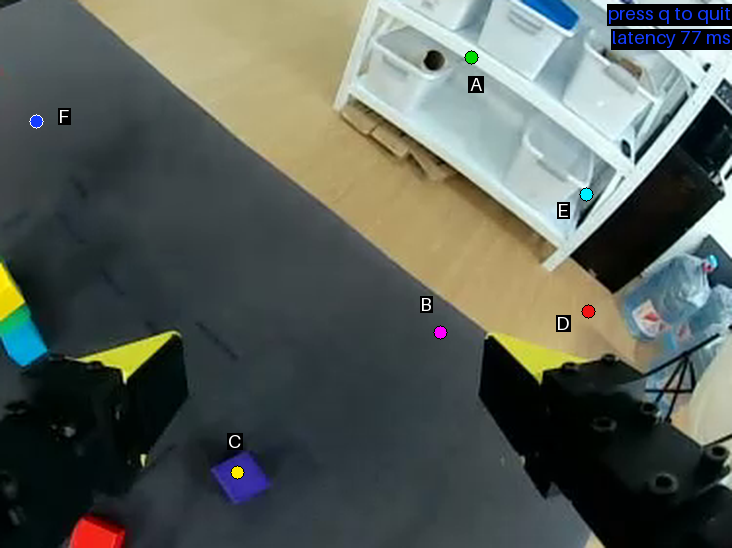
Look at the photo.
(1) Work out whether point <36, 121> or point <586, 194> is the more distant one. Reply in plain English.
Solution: That's point <586, 194>.
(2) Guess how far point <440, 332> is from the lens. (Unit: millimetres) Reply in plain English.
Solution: Approximately 399mm.
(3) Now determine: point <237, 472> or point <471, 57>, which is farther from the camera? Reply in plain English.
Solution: That would be point <471, 57>.
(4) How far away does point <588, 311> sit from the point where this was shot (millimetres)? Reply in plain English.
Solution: 1490mm.
